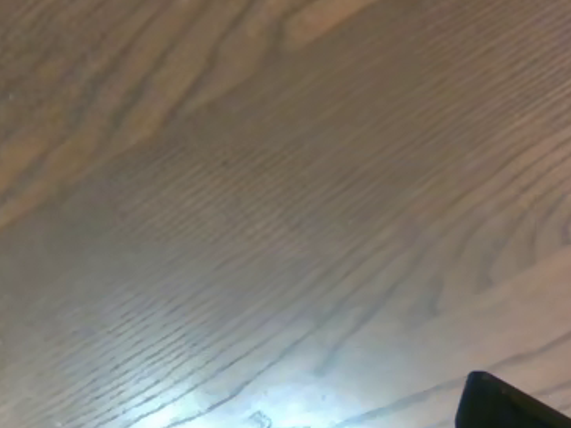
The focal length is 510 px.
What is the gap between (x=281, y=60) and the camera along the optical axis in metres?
0.293

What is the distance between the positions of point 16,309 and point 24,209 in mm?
63

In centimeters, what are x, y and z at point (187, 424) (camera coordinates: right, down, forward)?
(-6.2, 13.3, 31.4)

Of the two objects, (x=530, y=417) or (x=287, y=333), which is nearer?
(x=530, y=417)

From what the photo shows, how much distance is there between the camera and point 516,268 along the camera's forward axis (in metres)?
0.326

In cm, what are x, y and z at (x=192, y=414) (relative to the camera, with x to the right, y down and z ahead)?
(-5.9, 12.7, 31.4)

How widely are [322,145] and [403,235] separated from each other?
73 millimetres

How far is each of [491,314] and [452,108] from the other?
0.411ft

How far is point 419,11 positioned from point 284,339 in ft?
0.670

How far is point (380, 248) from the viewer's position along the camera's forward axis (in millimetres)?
314

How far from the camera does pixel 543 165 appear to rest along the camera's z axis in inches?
12.57

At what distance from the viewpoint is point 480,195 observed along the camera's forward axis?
1.040 ft

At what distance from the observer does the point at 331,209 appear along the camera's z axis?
0.308 m

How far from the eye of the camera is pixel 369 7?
29.6 centimetres

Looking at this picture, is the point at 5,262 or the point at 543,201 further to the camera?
the point at 543,201

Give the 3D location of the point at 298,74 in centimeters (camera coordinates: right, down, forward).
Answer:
(0.6, -7.9, 29.6)

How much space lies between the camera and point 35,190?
11.21 inches

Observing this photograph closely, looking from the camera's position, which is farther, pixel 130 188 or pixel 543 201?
pixel 543 201

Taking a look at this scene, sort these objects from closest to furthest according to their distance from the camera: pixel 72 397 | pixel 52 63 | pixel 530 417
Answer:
pixel 530 417 → pixel 52 63 → pixel 72 397

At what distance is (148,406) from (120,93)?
0.194m

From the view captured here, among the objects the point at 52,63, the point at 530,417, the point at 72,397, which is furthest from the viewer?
the point at 72,397

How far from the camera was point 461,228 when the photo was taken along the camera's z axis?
31.8 cm

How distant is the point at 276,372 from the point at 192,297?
7.1 cm
